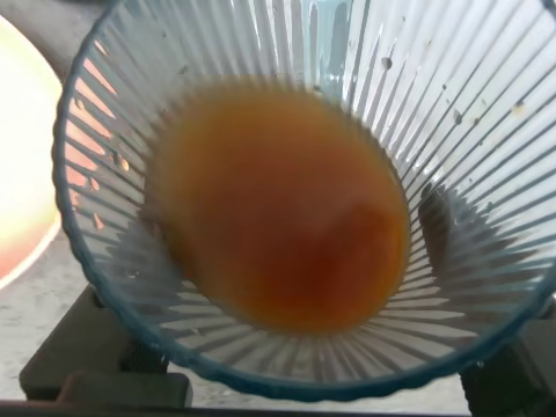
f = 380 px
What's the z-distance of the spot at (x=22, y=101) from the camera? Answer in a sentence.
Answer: It's roughly 18.6 centimetres from the lens.
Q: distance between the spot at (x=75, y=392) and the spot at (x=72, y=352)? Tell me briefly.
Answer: About 1.0 centimetres apart.
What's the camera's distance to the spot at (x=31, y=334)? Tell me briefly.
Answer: Roughly 21.6 centimetres from the viewpoint.
